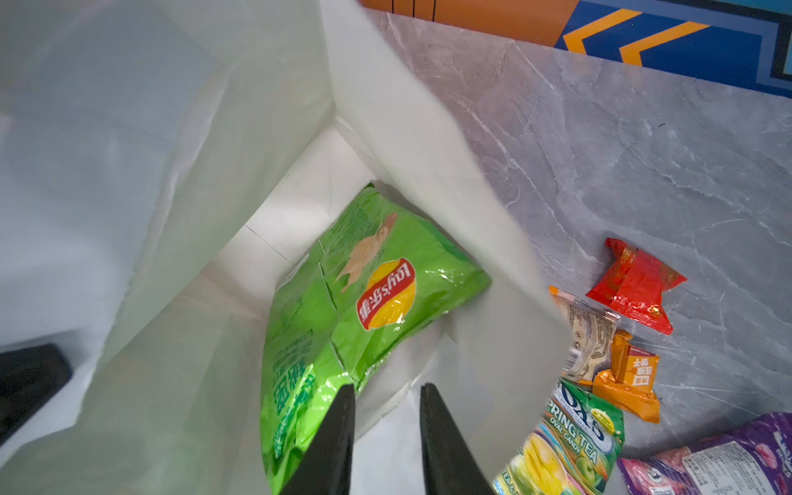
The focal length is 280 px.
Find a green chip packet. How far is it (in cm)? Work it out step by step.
Location: (376, 279)
Edge pixels: (261, 399), (435, 227)
Apparent size = √((435 - 261)² + (399 - 227)²) = 245 px
Physical size ≈ 13.5 cm
Distance from the camera = focal length · physical size / apparent size = 280 · 13.5 / 245 = 15.4 cm
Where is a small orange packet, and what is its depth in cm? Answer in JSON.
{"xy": [632, 376], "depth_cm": 30.0}
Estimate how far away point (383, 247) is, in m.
0.171
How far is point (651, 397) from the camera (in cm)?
30.6
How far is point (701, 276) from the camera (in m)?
0.340
